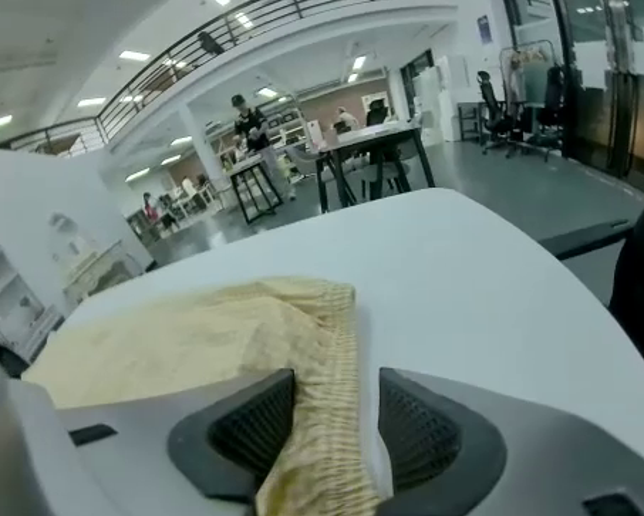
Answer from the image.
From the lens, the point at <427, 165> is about 1.22 metres away.
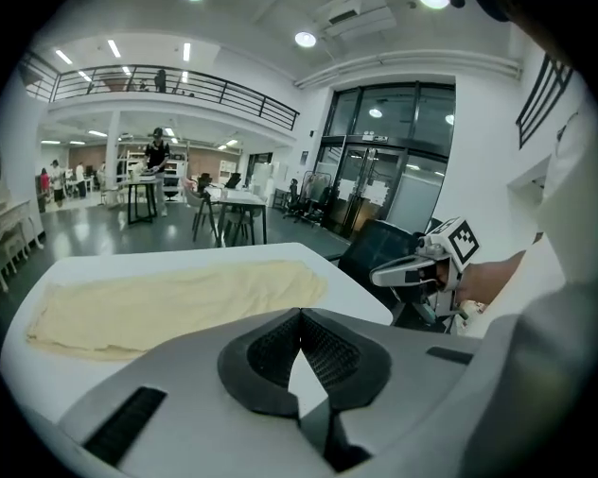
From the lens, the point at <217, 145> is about 4.98 metres away.
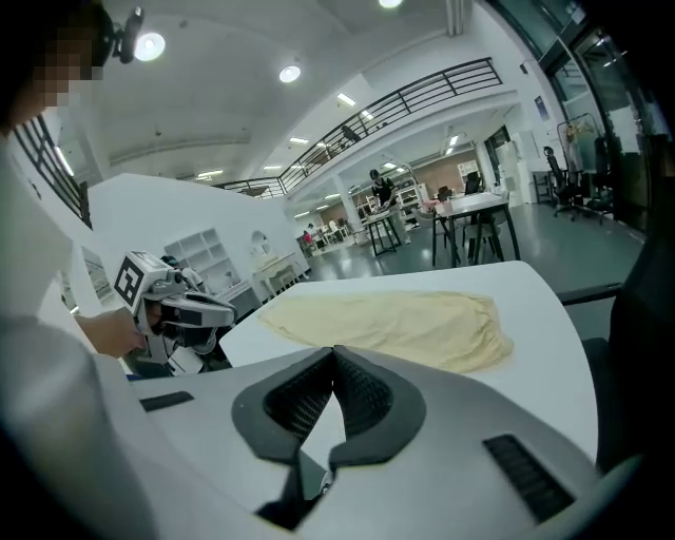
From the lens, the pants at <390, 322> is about 0.37 metres away.
